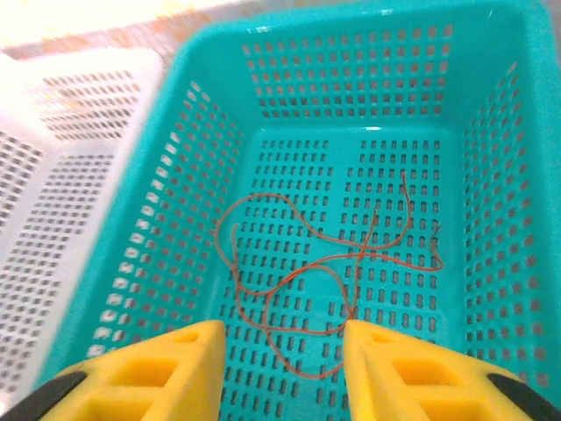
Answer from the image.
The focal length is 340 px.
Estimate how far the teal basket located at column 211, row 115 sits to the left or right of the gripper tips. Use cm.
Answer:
Maybe 6.5cm left.
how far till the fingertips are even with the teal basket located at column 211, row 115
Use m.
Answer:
0.241m or so.
